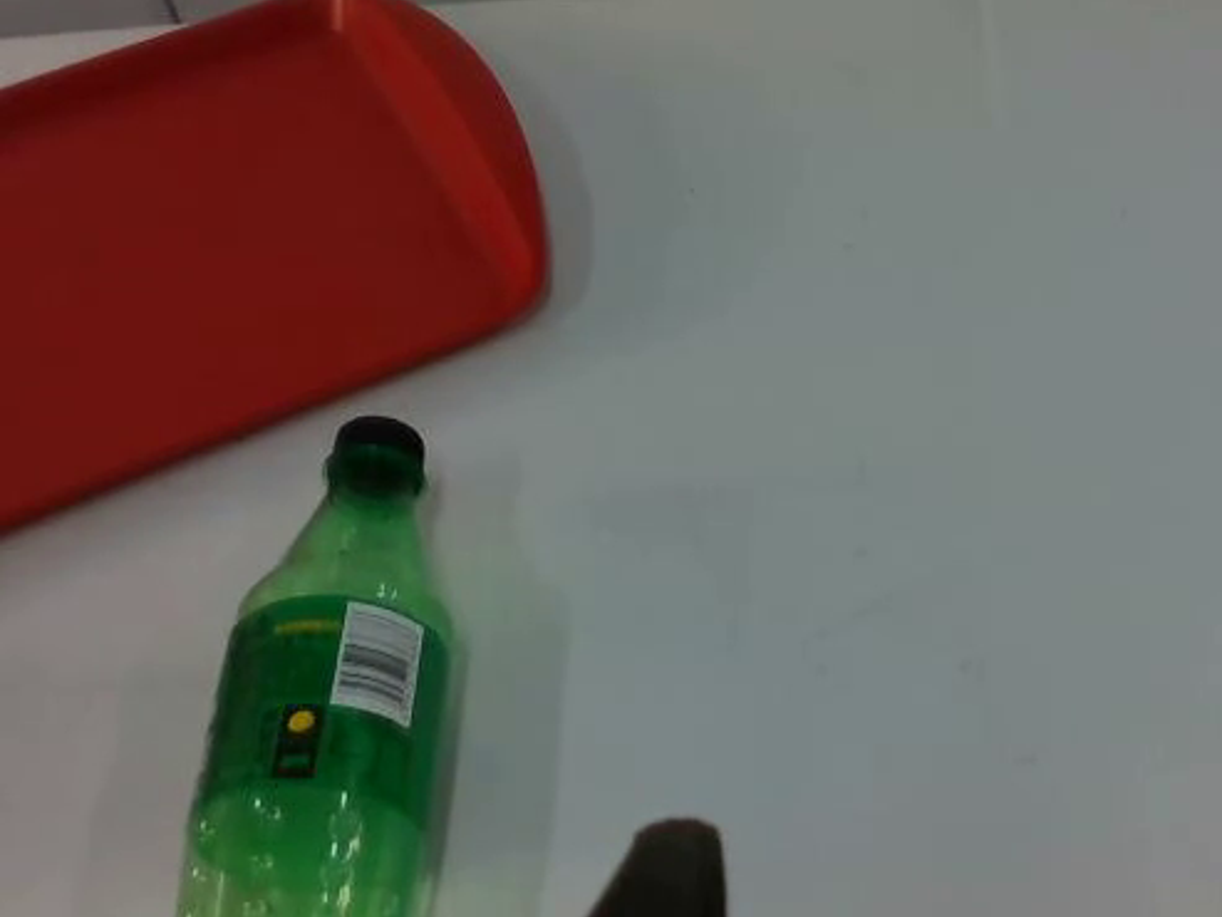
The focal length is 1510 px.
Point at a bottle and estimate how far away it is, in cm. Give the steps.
Pixel: (306, 873)
Edges: (213, 728), (433, 774)
Size in pixels = √((433 − 213)² + (774 − 728)²) = 225 px
Actual size ≈ 5.8 cm
Depth = focal length × actual size ÷ size in pixels = 1510 × 5.8 ÷ 225 = 38.9 cm
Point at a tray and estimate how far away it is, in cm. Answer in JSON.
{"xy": [273, 204], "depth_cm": 62.6}
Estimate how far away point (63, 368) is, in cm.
57.2
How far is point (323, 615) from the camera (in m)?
0.418
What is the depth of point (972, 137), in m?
0.626
